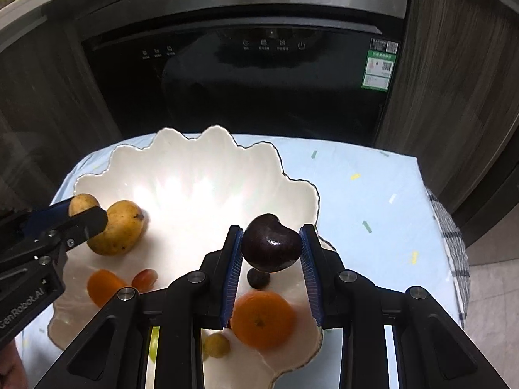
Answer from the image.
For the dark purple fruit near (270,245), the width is 28mm.
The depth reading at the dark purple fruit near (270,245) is 105mm.
